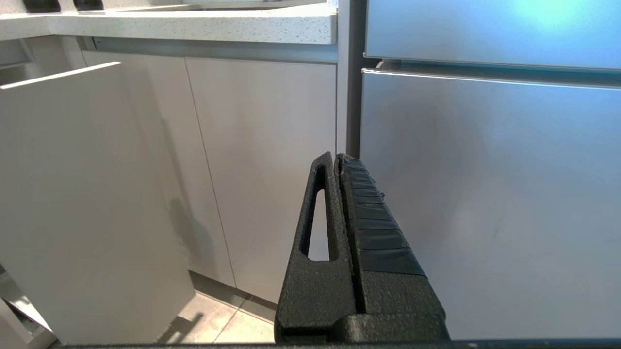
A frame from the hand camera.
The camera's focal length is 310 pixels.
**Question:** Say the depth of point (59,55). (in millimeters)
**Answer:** 738 millimeters

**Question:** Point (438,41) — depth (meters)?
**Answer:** 0.351 meters

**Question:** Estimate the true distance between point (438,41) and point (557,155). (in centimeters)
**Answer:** 18.4 centimeters

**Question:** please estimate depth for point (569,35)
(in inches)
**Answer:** 11.7 inches

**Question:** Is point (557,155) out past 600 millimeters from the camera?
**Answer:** No

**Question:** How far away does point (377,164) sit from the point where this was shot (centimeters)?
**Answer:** 45.0 centimeters

